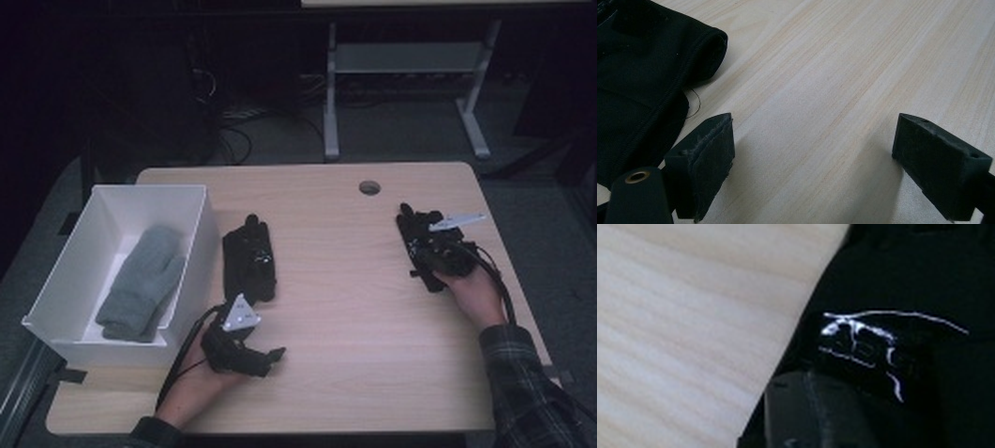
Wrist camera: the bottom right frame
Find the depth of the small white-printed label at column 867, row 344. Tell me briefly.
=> Around 11.3 cm.
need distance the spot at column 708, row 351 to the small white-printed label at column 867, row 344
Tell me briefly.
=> That's roughly 4.4 cm.
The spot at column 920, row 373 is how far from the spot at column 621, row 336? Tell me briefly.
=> Roughly 8.0 cm.
